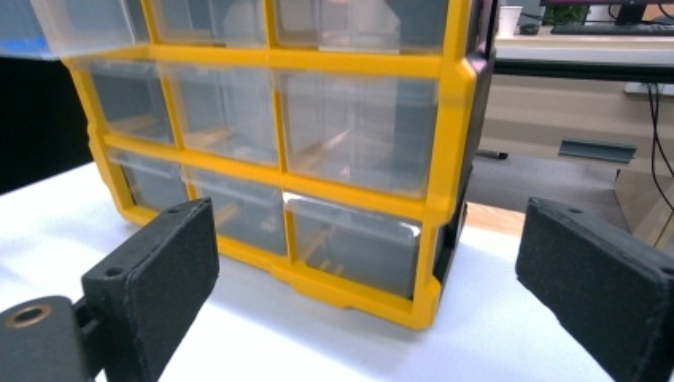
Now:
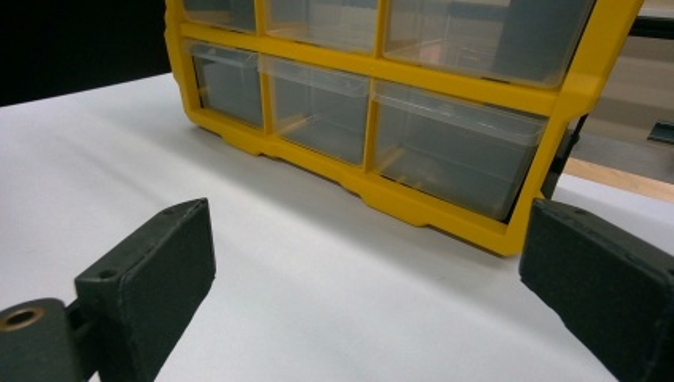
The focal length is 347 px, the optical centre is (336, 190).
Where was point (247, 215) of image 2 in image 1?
hidden
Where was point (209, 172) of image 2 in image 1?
hidden
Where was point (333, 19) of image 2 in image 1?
[242, 138]
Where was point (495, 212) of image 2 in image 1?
[402, 291]
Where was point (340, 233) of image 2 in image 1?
[272, 328]
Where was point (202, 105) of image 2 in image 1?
[135, 202]
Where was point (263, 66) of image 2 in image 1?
[186, 175]
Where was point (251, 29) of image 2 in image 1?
[171, 142]
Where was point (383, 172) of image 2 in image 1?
[307, 261]
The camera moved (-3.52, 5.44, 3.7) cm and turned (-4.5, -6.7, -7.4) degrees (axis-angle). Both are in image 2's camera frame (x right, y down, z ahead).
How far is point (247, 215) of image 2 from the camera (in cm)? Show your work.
Match in image 1: hidden, so can't triangulate
Estimated depth ≈ 28.2 cm
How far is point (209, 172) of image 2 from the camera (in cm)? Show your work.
Match in image 1: hidden, so can't triangulate
Estimated depth ≈ 33.6 cm
